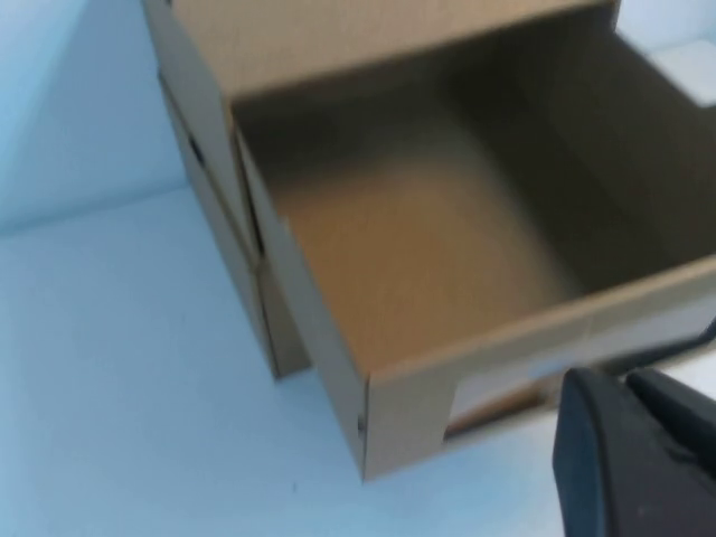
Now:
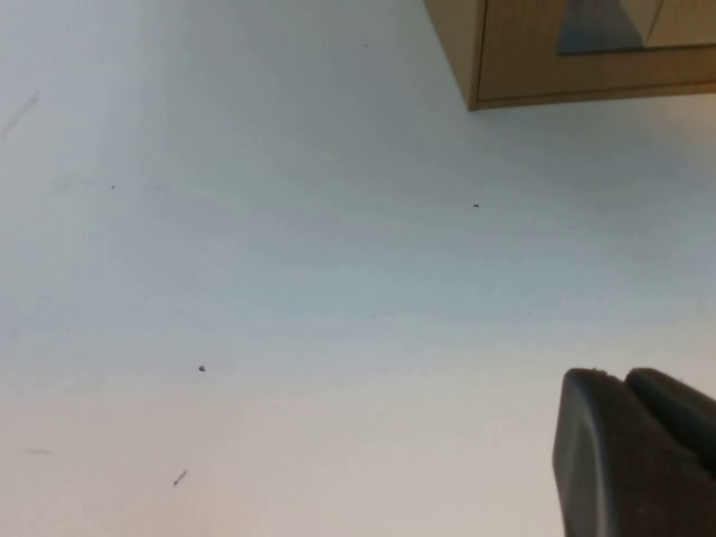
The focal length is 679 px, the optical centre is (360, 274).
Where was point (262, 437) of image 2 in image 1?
out of view
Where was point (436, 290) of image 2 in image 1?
out of view
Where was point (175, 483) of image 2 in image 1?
out of view
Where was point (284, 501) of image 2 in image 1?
out of view
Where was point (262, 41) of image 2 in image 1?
[143, 438]
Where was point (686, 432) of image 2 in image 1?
on the gripper
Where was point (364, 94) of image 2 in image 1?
[227, 487]
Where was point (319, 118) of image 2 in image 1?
[202, 519]
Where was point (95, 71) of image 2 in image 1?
[27, 498]
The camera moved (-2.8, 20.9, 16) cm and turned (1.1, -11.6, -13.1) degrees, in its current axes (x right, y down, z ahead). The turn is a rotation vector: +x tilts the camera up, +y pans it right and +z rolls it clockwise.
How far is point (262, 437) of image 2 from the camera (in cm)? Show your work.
Match in image 1: out of view, so can't triangulate
Depth ≈ 17.5 cm
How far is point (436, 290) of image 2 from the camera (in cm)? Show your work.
Match in image 1: out of view, so can't triangulate
Depth ≈ 20.7 cm
